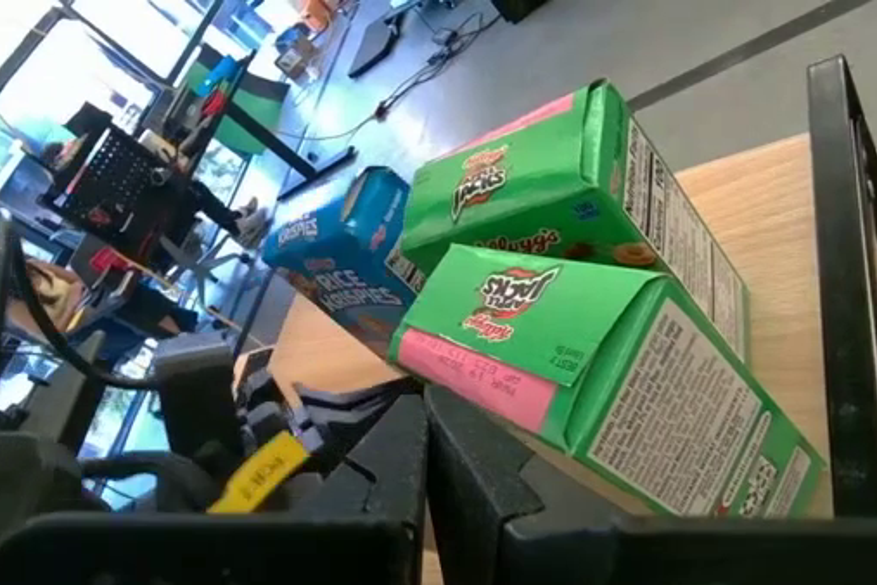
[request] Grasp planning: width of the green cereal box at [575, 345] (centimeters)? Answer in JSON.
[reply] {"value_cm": 4.2}
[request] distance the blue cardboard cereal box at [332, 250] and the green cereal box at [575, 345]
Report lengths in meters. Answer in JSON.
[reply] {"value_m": 0.124}
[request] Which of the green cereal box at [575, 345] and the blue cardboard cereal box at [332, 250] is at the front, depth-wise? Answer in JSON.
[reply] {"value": "green cereal box"}
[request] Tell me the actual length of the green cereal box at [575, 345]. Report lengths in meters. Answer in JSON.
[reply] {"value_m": 0.130}
